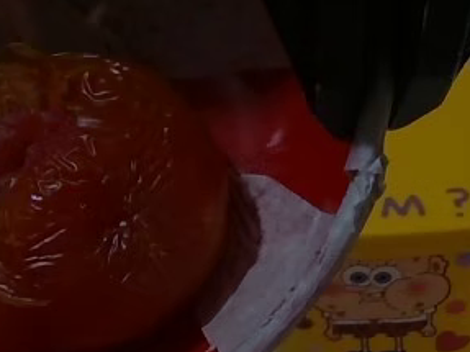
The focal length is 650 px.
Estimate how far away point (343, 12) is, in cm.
7.4
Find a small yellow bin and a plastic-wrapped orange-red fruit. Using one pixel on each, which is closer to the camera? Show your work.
Small yellow bin: at (402, 313), depth ≈ 47.8 cm
Plastic-wrapped orange-red fruit: at (61, 197), depth ≈ 12.3 cm
Comparison: 12.3 < 47.8
Closer: plastic-wrapped orange-red fruit
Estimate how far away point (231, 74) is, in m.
0.158
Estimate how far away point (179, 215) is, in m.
0.131
